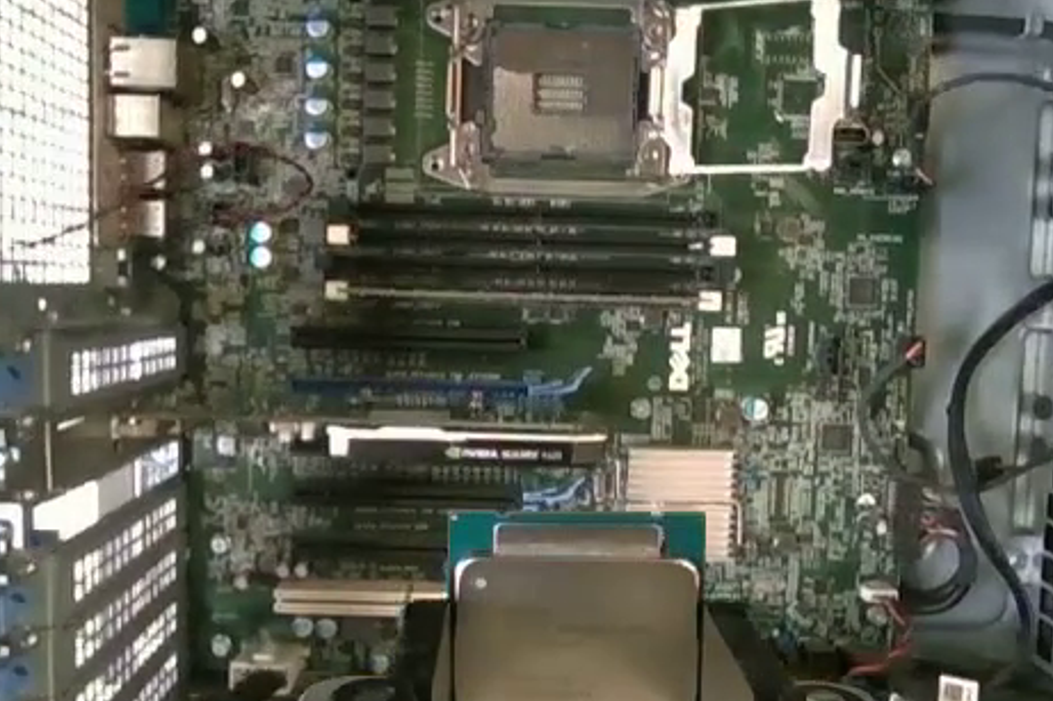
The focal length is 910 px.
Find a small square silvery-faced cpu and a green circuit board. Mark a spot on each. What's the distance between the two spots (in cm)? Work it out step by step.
Small square silvery-faced cpu: at (579, 622), depth ≈ 15.8 cm
Green circuit board: at (437, 101), depth ≈ 34.7 cm
Difference in the image plane ≈ 15.0 cm
Depth difference = 34.7 - 15.8 = 18.9 cm
Straight-line distance = sqrt(difference in the image plane^2 + depth difference^2) = sqrt(15.0^2 + 18.9^2) = 24.1 cm
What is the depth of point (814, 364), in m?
0.360
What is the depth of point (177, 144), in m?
0.336
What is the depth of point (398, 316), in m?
0.354
